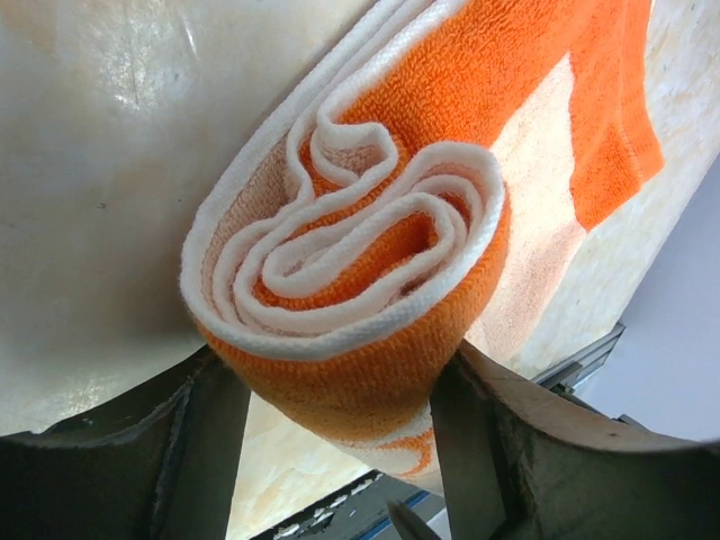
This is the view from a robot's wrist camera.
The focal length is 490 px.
[request] Report the depth value at the point at (x=714, y=53). Use centimeters.
[reply] 37.8
[request] Report the depth value at the point at (x=349, y=406). Use centimeters.
[reply] 11.1
[request] Report the depth value at the point at (x=180, y=245). Use centimeters.
[reply] 11.8
[request] Report the depth value at the point at (x=343, y=65). Use centimeters.
[reply] 12.0
[request] Report the depth value at the point at (x=674, y=113). Use centimeters.
[reply] 38.3
[request] Report the depth value at the point at (x=266, y=124). Use centimeters.
[reply] 11.7
[request] Please determine how far apart the point at (x=266, y=124) and the point at (x=343, y=65) are. Use centimeters.
[reply] 2.4
